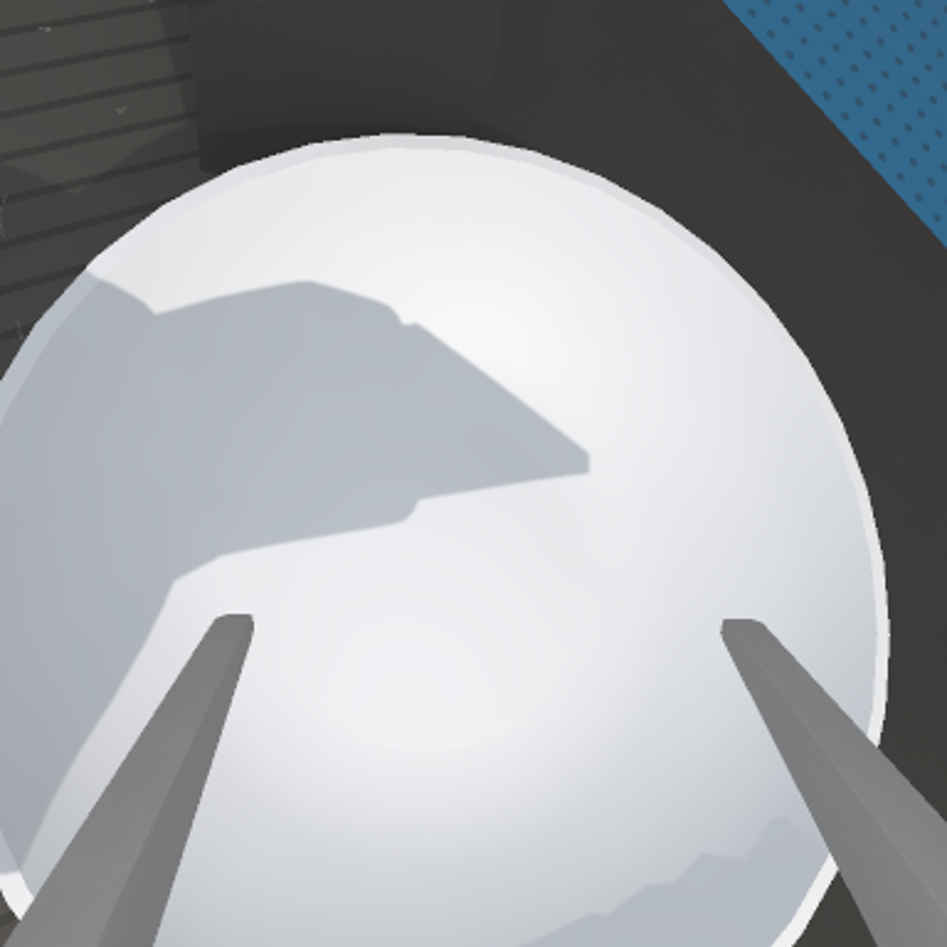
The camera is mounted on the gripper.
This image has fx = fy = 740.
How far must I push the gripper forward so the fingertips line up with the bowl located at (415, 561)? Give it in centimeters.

about 3.7 centimeters

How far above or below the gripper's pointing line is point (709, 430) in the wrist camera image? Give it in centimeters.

up by 1.6 centimeters

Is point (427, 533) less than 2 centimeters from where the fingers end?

nope

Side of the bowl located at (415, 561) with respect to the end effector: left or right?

left

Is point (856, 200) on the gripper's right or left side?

right

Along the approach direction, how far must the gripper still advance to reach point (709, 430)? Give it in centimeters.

about 5.4 centimeters

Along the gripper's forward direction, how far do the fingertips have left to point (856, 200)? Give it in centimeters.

about 13.4 centimeters

